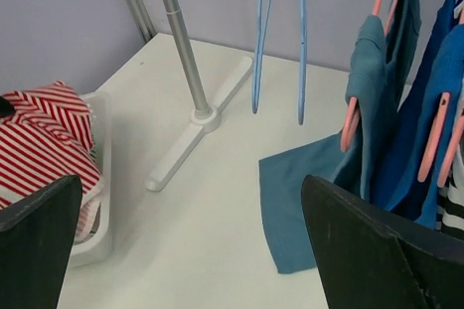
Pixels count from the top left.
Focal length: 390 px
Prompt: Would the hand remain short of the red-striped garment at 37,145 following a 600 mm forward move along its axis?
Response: no

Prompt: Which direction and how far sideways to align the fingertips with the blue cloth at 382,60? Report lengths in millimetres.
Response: right by 141 mm

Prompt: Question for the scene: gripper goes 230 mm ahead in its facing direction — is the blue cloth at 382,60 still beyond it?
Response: no

